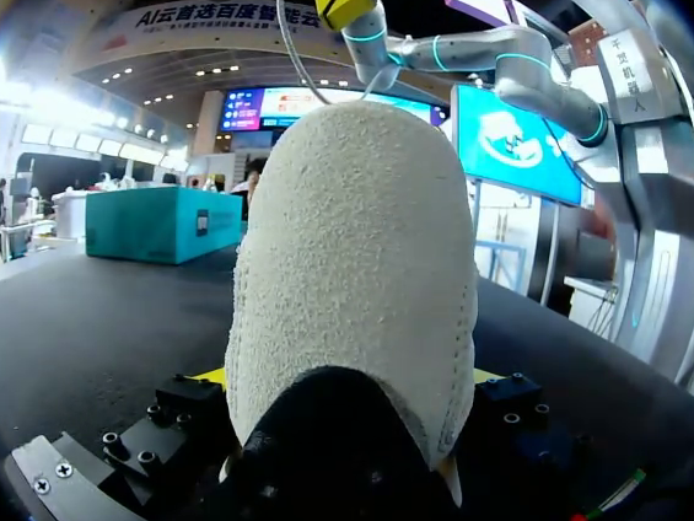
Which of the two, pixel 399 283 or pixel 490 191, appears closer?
pixel 399 283

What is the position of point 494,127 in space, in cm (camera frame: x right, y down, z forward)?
(94.8, -86.9, 132.6)

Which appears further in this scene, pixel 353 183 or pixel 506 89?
pixel 506 89

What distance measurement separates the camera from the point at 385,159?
0.070m

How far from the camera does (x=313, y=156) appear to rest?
0.071 meters

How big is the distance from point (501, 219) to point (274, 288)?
13.118ft

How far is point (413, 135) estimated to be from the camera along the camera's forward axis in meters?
0.073

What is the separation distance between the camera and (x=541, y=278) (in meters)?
1.611

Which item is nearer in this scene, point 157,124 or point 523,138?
point 523,138

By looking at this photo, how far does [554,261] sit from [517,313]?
1.749m

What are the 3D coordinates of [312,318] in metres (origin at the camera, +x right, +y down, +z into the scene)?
(-0.008, 0.014, 0.060)

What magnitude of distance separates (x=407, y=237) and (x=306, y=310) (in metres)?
0.031

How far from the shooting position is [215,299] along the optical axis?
276mm

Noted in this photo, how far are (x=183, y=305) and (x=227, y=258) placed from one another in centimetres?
26.8

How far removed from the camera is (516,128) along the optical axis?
1303 millimetres

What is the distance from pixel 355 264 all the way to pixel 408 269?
0.013 m

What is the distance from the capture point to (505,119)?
1.306 m

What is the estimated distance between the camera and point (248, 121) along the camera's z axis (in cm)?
607.6

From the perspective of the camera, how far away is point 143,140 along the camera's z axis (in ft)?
15.300

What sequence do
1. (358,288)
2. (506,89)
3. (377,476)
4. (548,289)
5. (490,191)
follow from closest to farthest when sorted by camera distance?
(377,476) → (358,288) → (506,89) → (548,289) → (490,191)

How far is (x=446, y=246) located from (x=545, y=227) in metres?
2.121

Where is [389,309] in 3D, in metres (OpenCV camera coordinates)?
(0.010, 0.011, 0.060)

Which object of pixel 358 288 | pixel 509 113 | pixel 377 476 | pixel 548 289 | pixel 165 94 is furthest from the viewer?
pixel 165 94
